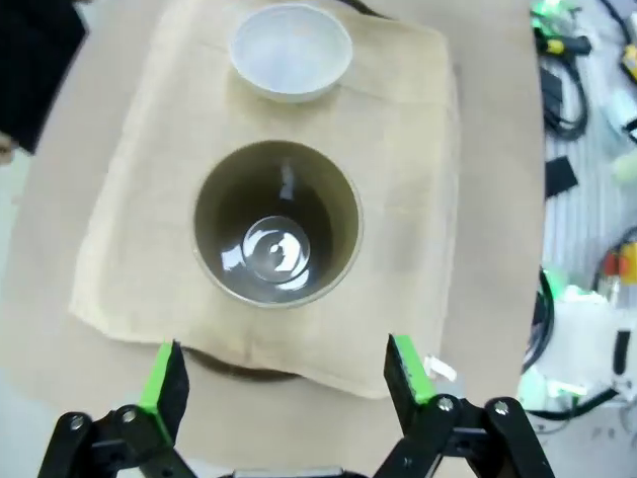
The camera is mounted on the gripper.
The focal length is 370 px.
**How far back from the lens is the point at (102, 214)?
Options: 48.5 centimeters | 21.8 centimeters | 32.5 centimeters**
32.5 centimeters

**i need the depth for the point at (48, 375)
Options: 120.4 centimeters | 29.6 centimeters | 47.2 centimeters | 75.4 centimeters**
29.6 centimeters

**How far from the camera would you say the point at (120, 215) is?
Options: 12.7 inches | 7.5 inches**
12.7 inches

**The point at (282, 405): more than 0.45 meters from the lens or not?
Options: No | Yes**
No

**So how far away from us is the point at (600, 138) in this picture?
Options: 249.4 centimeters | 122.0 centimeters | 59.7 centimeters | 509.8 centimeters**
59.7 centimeters

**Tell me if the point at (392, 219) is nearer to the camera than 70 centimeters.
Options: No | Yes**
Yes

